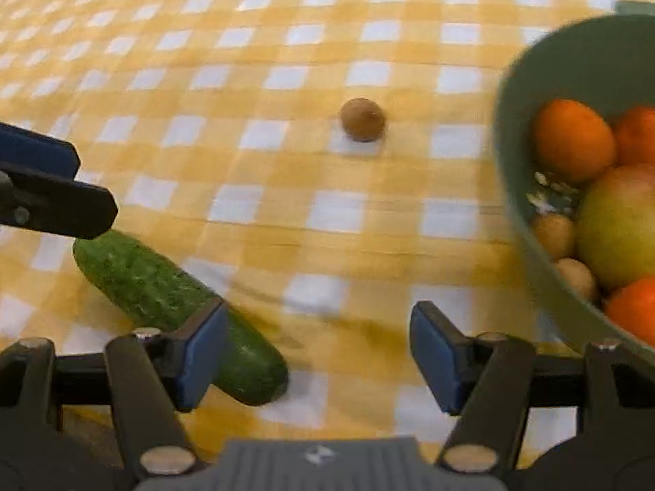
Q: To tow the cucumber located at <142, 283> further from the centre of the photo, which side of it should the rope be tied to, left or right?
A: left
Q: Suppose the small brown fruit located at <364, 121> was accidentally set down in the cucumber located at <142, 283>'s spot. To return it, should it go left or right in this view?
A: right
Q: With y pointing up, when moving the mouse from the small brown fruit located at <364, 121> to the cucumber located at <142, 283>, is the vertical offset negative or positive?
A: negative
